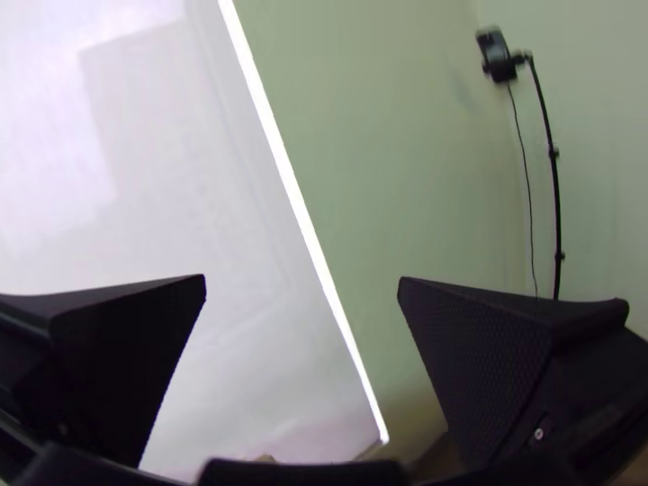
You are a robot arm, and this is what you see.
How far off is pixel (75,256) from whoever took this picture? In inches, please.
That's 12.8 inches.
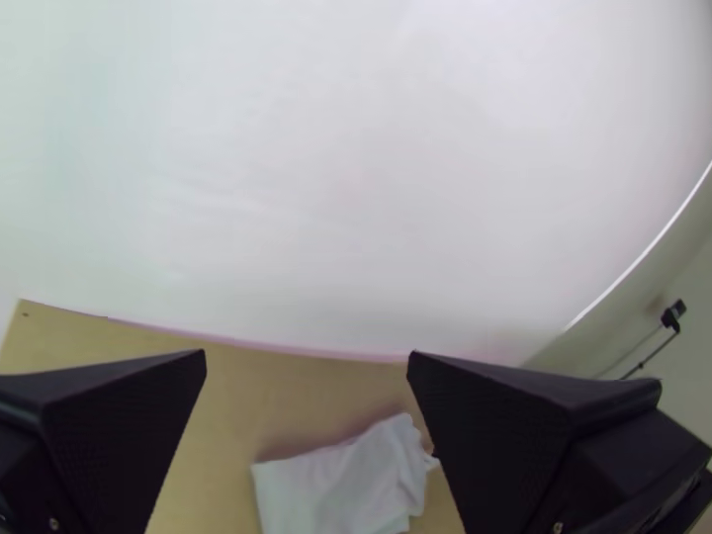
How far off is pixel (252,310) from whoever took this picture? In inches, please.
That's 20.2 inches.
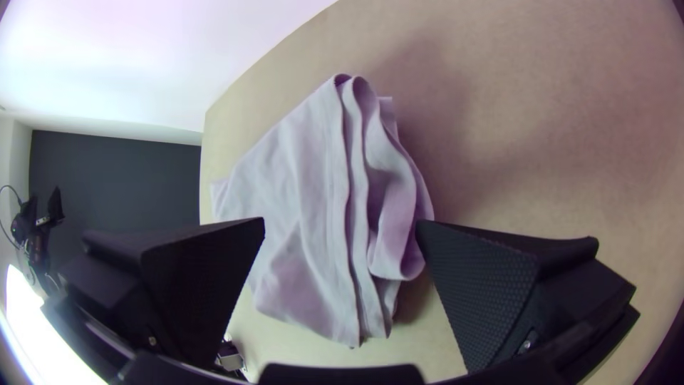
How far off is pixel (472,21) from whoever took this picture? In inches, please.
That's 5.1 inches.
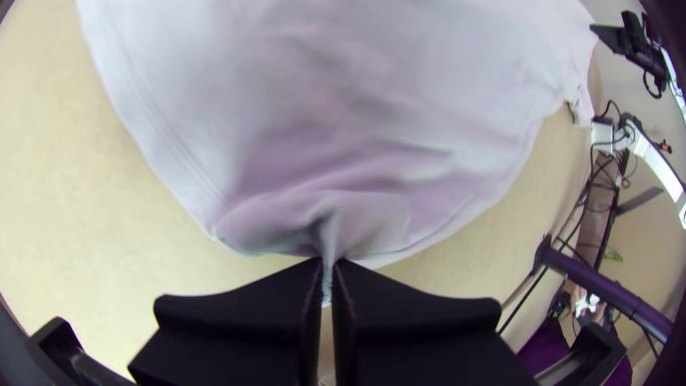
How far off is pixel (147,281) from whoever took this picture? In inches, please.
That's 4.1 inches.
